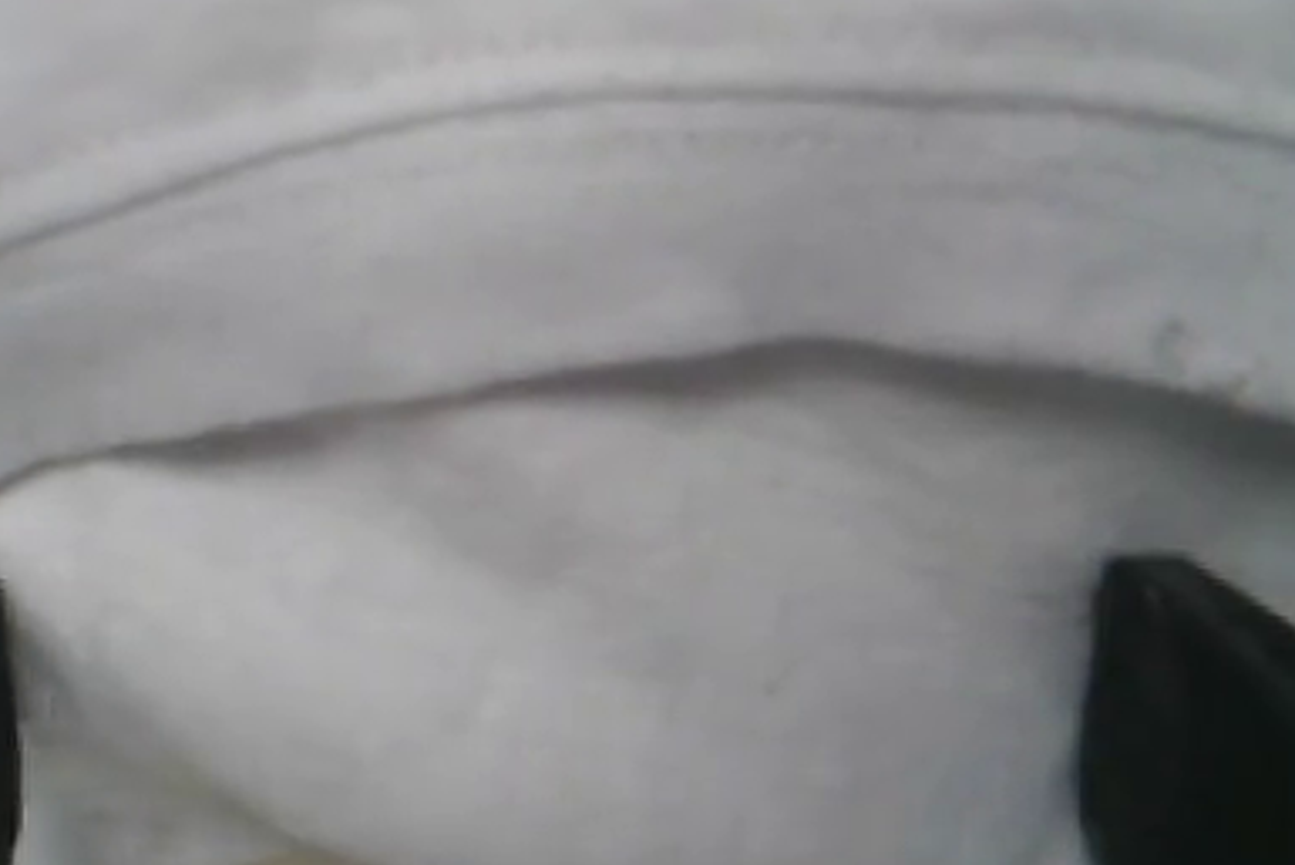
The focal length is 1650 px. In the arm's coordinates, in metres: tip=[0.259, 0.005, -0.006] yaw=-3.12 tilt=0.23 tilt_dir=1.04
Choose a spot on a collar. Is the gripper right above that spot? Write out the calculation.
Collar: pixel (570, 220)
Where the gripper would land: (552, 683)
Error right in the image ≈ 0.000 m
Error up in the image ≈ 0.035 m
Image right, in the arm's axes = (cos(yaw), sin(yaw)) = (cos(-3.12), sin(-3.12)) = (-1.000, -0.022)
Image up, in the arm's axes = (-sin(yaw), cos(yaw)) = (0.022, -1.000)
Move = error right * image right + error up * image up = 0.000 * (-1.000, -0.022) + 0.035 * (0.022, -1.000) = (0.001, -0.035) m
New position = tip + move = (0.259, 0.005) + (0.001, -0.035) = (0.260, -0.030) m
Distance to move = sqrt(0.001^2 + (-0.035)^2) = 0.035 m
Lined up (within 0.02 m)? 0.035 >= 0.02, so no
